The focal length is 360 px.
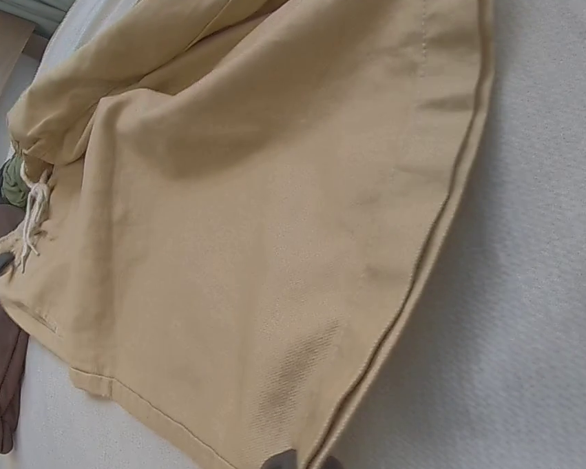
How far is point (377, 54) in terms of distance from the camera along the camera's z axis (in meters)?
0.115

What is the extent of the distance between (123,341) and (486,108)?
194mm

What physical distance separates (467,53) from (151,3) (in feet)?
0.532

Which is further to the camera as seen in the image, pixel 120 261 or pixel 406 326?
pixel 120 261

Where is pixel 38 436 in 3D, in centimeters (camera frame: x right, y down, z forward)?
(-24.4, 18.5, 26.2)

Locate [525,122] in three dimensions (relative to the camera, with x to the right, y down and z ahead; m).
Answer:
(0.065, -0.033, 0.088)

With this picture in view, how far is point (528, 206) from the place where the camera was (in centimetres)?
8.3

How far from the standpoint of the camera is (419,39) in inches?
4.11

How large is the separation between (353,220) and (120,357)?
150 millimetres

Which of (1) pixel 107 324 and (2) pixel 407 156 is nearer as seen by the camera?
(2) pixel 407 156

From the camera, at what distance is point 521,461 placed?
0.067m

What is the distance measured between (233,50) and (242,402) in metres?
0.147

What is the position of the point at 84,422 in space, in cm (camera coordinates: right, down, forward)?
(-14.5, 12.6, 20.4)

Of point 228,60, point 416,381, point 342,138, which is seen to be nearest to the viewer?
point 416,381

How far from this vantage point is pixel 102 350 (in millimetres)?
186

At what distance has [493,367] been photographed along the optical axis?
0.258 feet

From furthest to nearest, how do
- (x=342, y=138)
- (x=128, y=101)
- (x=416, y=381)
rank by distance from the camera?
1. (x=128, y=101)
2. (x=342, y=138)
3. (x=416, y=381)

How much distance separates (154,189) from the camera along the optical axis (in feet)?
0.588

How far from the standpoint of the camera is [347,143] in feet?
0.384

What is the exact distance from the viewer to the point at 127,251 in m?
0.186

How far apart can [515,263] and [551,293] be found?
0.039 ft

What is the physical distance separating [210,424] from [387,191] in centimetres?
10.8

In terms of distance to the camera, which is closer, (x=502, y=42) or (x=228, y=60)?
(x=502, y=42)
